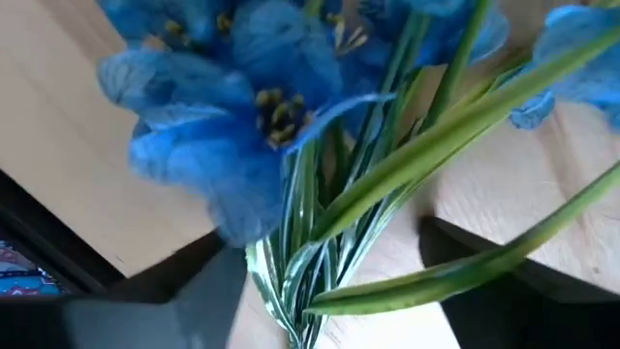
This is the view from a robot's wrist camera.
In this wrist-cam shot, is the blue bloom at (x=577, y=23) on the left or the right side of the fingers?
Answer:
Right!
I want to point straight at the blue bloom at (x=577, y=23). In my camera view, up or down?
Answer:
Needs to go up.
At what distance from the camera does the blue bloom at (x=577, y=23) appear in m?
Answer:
Approximately 0.078 m.
